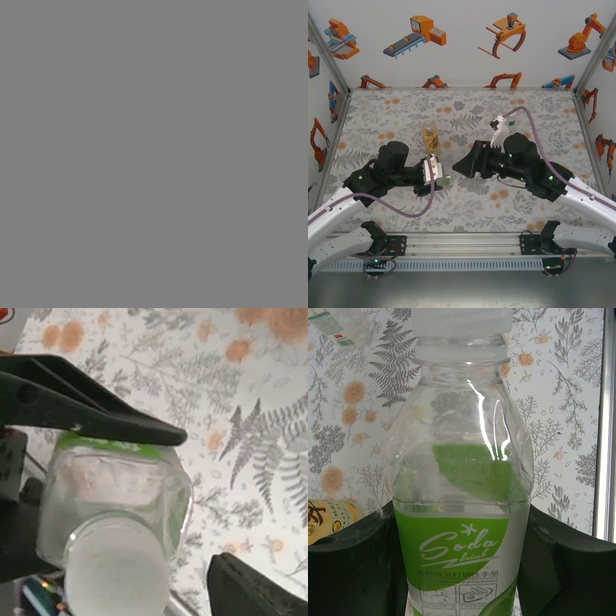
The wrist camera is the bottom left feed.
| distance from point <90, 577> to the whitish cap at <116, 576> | 8 millimetres |
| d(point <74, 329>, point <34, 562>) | 458 millimetres |
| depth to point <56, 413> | 213 millimetres |
